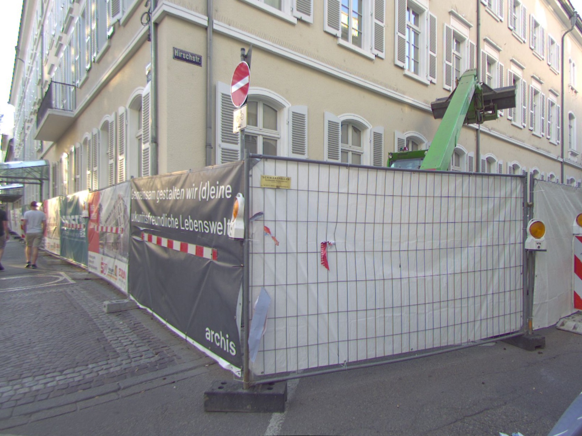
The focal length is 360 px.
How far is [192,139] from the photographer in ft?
21.5

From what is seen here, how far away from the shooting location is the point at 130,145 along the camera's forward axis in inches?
322

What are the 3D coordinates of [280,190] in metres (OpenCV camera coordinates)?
(-0.09, -0.22, 3.07)

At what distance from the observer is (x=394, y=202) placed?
348 cm

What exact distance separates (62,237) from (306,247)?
33.7 feet

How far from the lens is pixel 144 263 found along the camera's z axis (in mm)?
5199

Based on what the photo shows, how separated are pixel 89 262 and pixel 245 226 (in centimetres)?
694

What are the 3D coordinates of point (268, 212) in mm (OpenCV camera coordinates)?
(-188, -50, 3046)

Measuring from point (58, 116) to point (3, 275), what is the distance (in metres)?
6.02

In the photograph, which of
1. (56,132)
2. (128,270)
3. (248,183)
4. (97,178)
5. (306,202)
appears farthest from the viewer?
(56,132)

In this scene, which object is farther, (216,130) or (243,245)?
(216,130)

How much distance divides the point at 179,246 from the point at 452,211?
9.90ft

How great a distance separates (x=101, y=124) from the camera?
10.1 metres

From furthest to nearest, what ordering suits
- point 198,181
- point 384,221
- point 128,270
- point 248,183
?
point 128,270, point 198,181, point 384,221, point 248,183

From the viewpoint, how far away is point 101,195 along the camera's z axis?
7.59 m

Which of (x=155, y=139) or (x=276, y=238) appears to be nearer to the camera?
(x=276, y=238)

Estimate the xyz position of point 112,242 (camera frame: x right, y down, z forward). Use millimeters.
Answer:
(-3297, 435, 6826)

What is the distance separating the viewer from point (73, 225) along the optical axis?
385 inches

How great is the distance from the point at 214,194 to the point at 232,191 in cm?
35

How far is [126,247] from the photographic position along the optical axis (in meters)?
5.97

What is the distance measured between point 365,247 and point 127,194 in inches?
169

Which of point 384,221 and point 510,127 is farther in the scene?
point 510,127

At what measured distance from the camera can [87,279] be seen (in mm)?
8197
